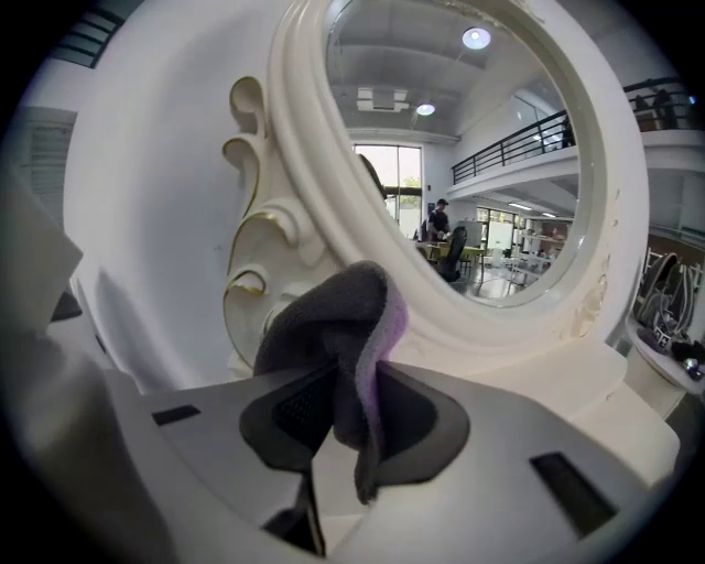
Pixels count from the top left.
**Question:** What's the distance from my viewpoint to the point at (438, 328) (millimetres)? Tell me briefly.
**Answer:** It's 135 mm away.

**Question:** What's the distance from my viewpoint to the point at (203, 252) (millimetres)? Tell me briefly.
**Answer:** It's 166 mm away.

**Question:** What's the distance from my viewpoint to the point at (285, 304) (millimetres)? Tell me briefly.
**Answer:** It's 137 mm away.

**Question:** What's the distance from my viewpoint to the point at (286, 196) (millimetres)? Tell me briefly.
**Answer:** It's 115 mm away.

**Question:** What's the distance from my viewpoint to the point at (494, 379) (millimetres)? Tell me briefly.
**Answer:** It's 157 mm away.

**Question:** What's the distance from my viewpoint to the point at (346, 348) (millimetres)? Tell me briefly.
**Answer:** It's 91 mm away.

**Question:** Can you tell how far the point at (382, 423) is from the camera (millimetres)? Tell me briefly.
**Answer:** The depth is 87 mm.

